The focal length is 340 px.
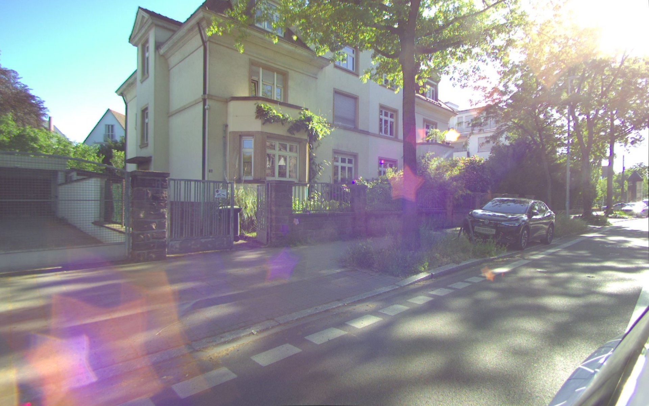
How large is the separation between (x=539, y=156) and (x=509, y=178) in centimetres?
339

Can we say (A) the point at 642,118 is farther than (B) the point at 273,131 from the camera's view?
Yes

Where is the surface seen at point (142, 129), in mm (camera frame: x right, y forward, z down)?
(-9150, 17320, -3440)

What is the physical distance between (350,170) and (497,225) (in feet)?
32.2

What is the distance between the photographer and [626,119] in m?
31.3

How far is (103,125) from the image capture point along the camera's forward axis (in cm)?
5315

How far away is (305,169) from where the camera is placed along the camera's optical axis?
14.9 m

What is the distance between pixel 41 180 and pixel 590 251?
2532 cm

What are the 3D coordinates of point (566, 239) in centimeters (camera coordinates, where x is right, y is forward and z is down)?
(998, 1363, 156)

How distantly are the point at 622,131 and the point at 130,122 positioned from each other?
42.1m

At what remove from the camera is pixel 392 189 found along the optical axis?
42.5 ft

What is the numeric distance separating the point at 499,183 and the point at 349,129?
1586 centimetres

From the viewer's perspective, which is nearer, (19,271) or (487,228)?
(19,271)

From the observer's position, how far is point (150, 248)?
277 inches

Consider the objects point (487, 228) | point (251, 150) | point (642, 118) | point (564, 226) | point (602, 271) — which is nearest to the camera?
point (602, 271)

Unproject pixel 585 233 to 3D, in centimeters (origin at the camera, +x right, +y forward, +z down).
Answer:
(1258, 1589, 156)

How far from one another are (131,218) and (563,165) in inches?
1204

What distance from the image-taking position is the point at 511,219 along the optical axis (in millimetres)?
10506

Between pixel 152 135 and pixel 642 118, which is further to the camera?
pixel 642 118

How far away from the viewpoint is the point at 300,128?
1463 cm

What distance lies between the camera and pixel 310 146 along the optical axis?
1626cm

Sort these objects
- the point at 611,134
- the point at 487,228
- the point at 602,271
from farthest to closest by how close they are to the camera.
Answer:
the point at 611,134, the point at 487,228, the point at 602,271

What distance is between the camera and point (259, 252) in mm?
8103
